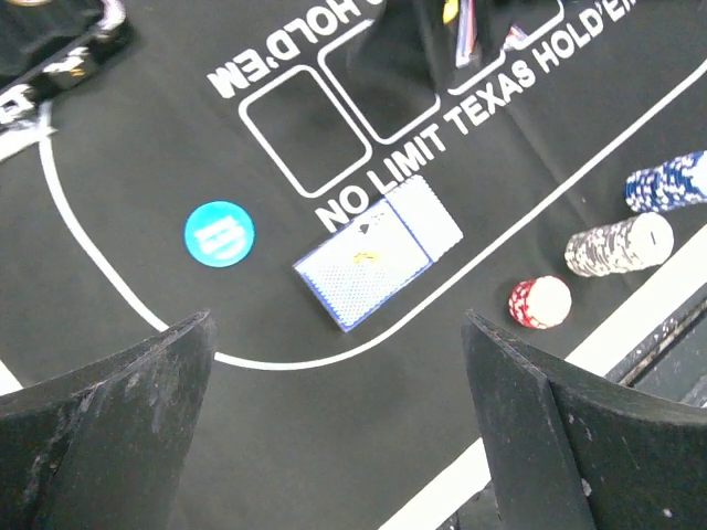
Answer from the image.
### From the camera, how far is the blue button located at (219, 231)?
The estimated depth of the blue button located at (219, 231) from the camera is 0.330 m.

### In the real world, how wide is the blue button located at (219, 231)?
Edge to edge, the blue button located at (219, 231) spans 0.052 m.

